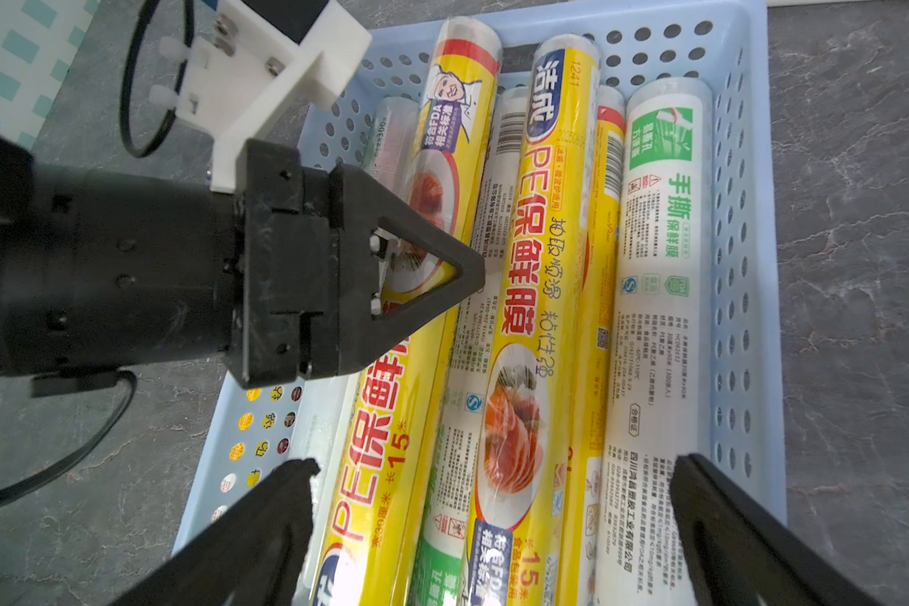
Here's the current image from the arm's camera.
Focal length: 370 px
How far left/right must the TCP travel to sit in line with the green label seen at (661, 131)?
It comes to 9.4 centimeters right.
Tell me the sideways offset of the basket seen at (691, 32) relative to the end effector.
Something like 10.7 centimeters right.
How far should the end effector advance along its axis to be level with the green label seen at (661, 131)?
The green label seen at (661, 131): 15.8 centimeters.
Is the basket seen at (691, 32) higher or lower than the gripper's aim point in the wrist camera, and by what distance?
I'd say 10.7 centimeters up.
How far does the arm still need to advance before the fingertips are even with the basket seen at (691, 32)?
Around 17.1 centimeters forward.
